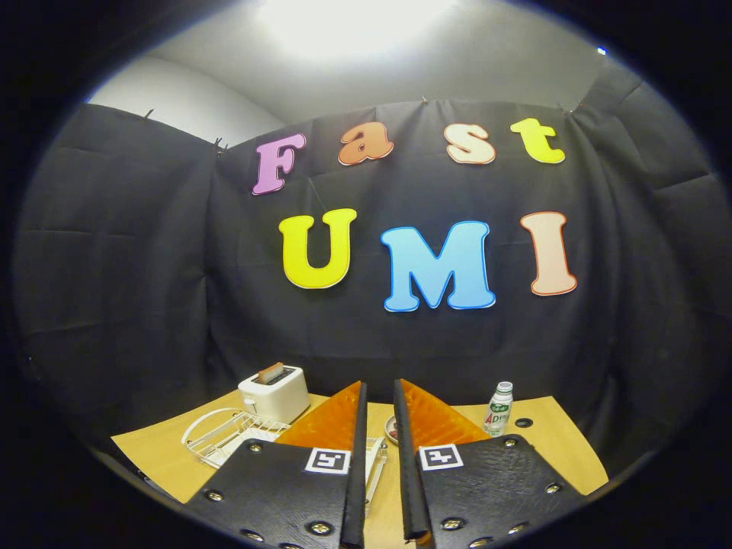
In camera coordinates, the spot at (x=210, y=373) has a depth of 99.4 cm.
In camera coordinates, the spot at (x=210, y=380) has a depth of 98.5 cm.
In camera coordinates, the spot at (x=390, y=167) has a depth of 82.2 cm.
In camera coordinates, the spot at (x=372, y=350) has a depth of 80.3 cm.
